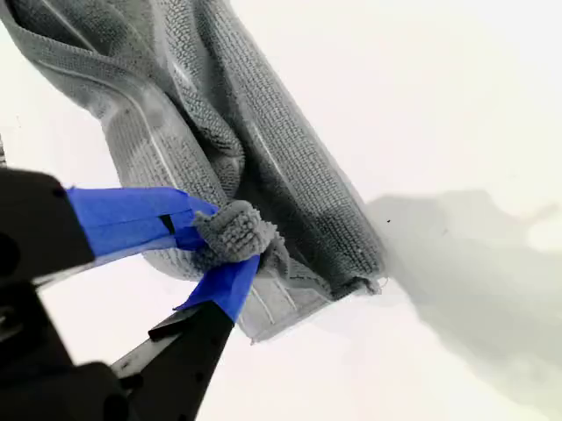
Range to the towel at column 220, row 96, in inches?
roughly 7 in

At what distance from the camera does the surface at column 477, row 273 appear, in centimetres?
roughly 17 cm

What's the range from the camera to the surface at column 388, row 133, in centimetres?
roughly 17 cm

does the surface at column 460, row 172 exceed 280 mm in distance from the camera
no

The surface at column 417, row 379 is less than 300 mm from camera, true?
yes

